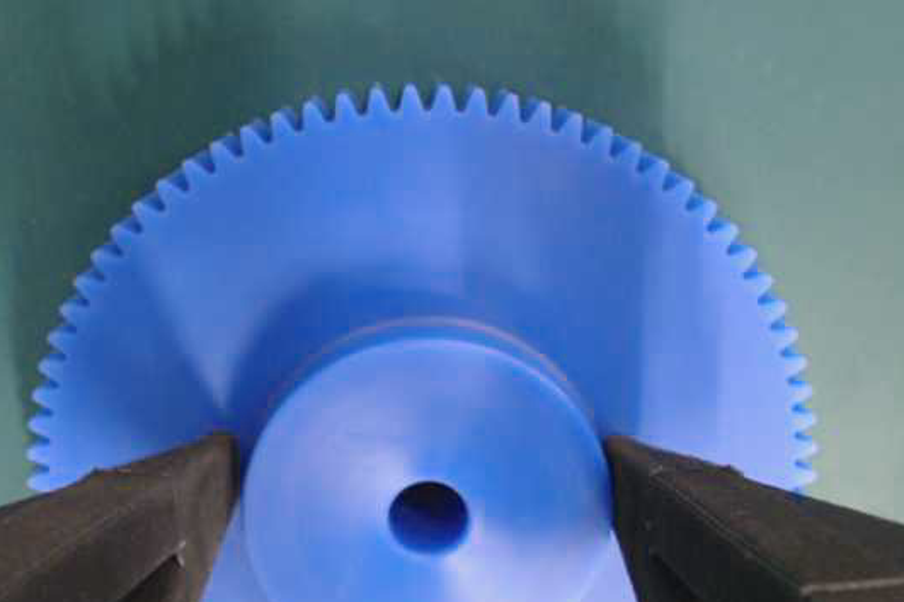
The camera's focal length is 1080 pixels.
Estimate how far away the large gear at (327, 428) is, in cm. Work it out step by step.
Actual size ~ 12.1 cm
Endpoints: (34, 433), (810, 421)
Size in pixels = sqrt((810 - 34)**2 + (433 - 421)**2) = 776 px
Depth = focal length * actual size / size in pixels = 1080 * 12.1 / 776 = 16.8 cm
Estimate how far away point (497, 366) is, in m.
0.15
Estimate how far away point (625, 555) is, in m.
0.15
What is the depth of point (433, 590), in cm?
16.4
